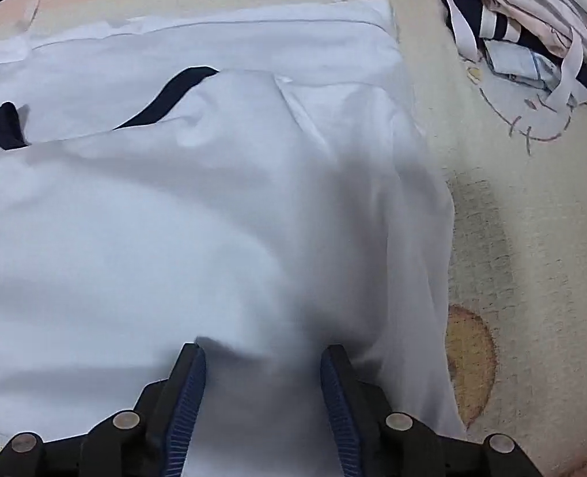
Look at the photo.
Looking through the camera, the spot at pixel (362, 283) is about 127 mm away.
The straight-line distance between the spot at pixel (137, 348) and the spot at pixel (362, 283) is 86 mm.
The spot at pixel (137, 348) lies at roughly 117 mm from the camera.
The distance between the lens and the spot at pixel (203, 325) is 121 mm.
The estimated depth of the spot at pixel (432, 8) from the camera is 202 mm.
